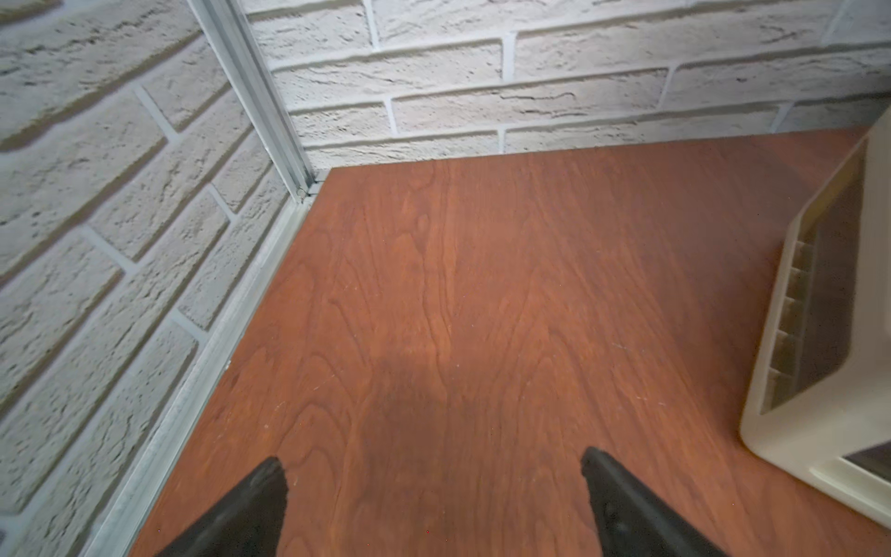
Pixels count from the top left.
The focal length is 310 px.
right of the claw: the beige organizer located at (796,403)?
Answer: yes
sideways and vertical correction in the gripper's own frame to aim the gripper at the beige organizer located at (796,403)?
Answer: 0.171 m right and 0.025 m down
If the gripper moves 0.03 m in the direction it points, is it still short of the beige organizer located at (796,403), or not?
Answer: yes
